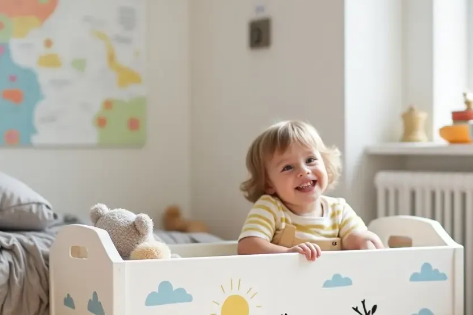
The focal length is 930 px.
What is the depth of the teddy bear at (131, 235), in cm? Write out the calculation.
Endpoints: (91, 208), (171, 257)
Real span ≈ 22.2 cm
Span in pixels = √((171 - 91)² + (257 - 208)²) = 94 px
Depth = focal length · real span / span in pixels = 930 · 22.2 / 94 = 219.6 cm
